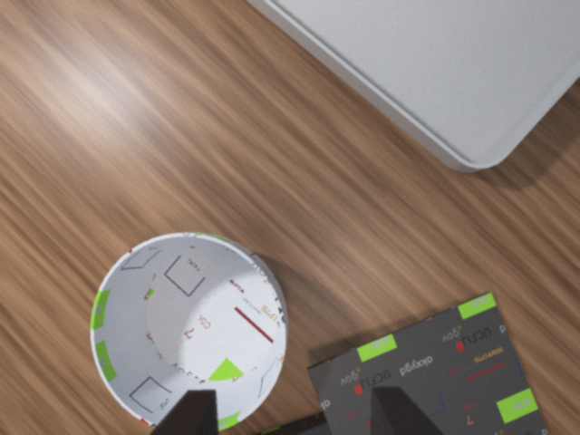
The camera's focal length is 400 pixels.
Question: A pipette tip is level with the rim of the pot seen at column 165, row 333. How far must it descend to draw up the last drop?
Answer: Around 5 cm.

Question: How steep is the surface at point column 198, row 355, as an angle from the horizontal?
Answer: Around 0 deg.

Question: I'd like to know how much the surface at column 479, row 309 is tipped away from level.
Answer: Around 10 deg.

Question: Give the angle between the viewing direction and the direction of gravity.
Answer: Around 7 deg.

